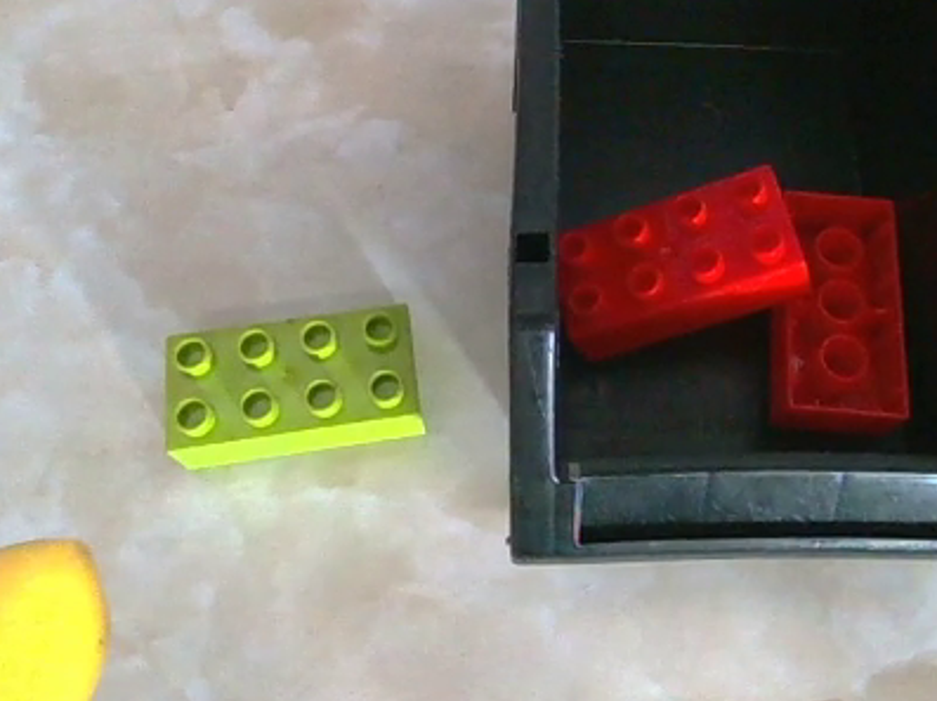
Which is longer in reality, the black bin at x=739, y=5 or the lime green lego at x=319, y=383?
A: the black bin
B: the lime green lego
A: the black bin
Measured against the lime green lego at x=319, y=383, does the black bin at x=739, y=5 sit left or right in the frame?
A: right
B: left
A: right
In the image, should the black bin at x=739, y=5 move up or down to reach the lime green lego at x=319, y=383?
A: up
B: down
B: down
